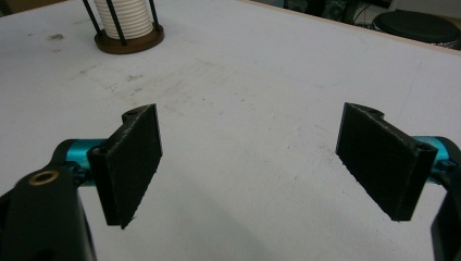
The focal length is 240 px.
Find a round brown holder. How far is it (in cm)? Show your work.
Pixel: (109, 46)
Endpoints: (96, 43), (162, 38)
Size in the image = sqrt((162 - 96)^2 + (43 - 38)^2) = 66 px
Actual size ≈ 9.8 cm
Depth = focal length * actual size / size in the image = 240 * 9.8 / 66 = 35.6 cm
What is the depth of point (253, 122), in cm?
24.3
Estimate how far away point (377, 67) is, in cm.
31.7
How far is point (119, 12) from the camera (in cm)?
33.0
